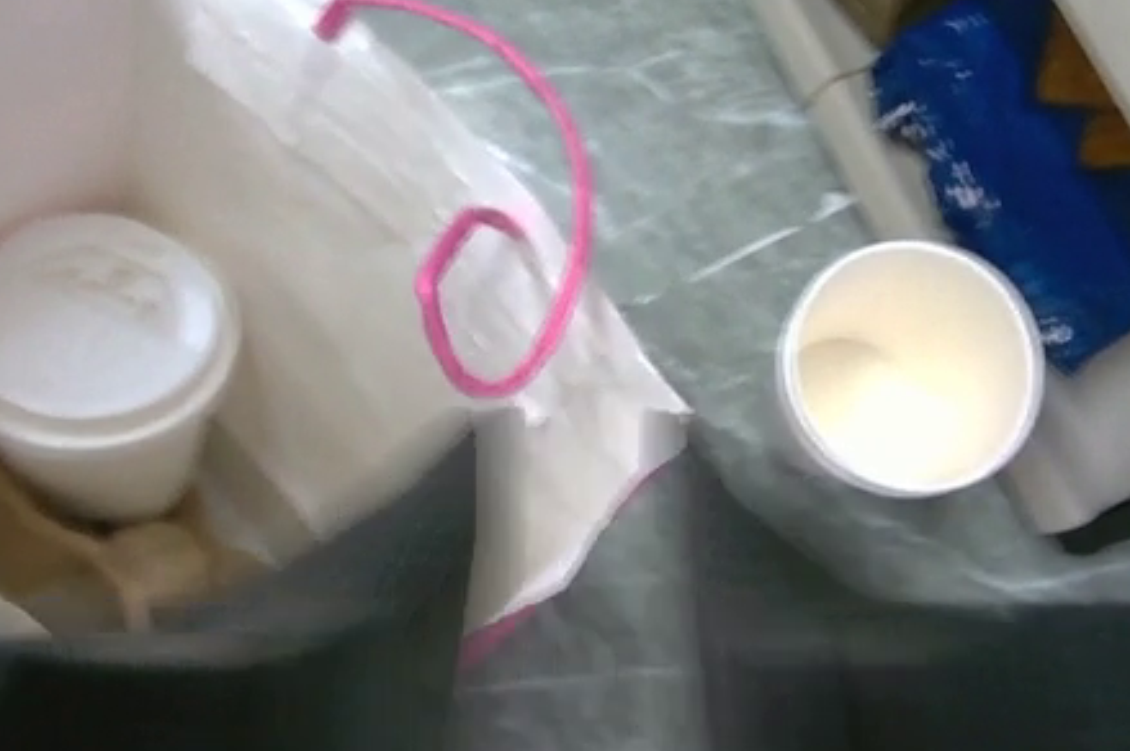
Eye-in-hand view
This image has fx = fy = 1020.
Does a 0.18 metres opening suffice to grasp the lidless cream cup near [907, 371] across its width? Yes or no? Yes.
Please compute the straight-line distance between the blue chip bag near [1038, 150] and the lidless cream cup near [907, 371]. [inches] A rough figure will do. 6
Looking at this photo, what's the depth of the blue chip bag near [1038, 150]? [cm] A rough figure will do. 44
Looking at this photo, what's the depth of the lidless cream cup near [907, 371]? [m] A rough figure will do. 0.36
